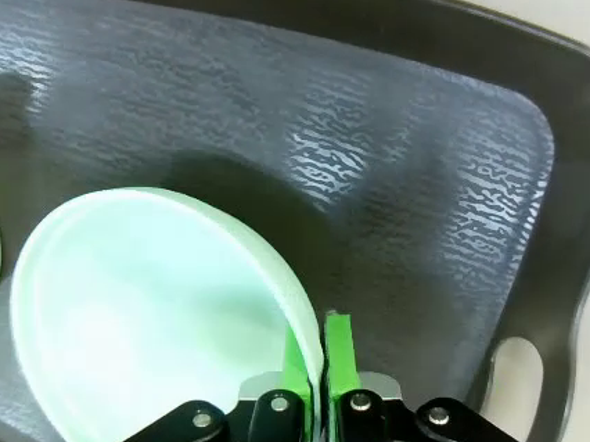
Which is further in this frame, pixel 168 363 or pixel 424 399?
pixel 424 399

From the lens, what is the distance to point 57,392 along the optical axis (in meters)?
0.168

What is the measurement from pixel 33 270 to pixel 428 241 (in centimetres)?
13.9

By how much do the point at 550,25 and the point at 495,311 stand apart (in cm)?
10.7

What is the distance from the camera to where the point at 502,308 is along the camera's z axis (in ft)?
0.584

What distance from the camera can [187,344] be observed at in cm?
17.0

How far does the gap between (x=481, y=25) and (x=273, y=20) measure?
0.070 meters

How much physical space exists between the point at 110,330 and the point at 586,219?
0.557 ft

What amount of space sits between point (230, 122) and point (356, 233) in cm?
6.1

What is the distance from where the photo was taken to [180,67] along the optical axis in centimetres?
17.6

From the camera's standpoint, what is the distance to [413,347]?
18.7 cm

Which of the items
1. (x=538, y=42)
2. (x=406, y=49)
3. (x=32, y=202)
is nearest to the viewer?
(x=538, y=42)

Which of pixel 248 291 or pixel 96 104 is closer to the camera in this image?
pixel 248 291

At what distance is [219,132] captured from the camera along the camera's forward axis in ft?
0.589

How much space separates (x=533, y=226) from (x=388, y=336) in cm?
6.9

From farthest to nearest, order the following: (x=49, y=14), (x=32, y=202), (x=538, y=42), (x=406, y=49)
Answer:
(x=32, y=202) → (x=49, y=14) → (x=406, y=49) → (x=538, y=42)

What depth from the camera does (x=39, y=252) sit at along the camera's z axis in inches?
6.12

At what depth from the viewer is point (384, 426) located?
0.097m

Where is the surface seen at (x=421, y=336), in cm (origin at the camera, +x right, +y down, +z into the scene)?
(4.8, 4.4, 18.6)

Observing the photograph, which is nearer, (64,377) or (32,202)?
(64,377)

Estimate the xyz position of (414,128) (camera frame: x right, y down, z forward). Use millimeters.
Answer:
(41, -32, 168)

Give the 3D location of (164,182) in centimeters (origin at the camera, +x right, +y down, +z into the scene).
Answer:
(-5.0, -1.5, 18.8)

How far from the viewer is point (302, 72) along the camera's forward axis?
0.558 feet
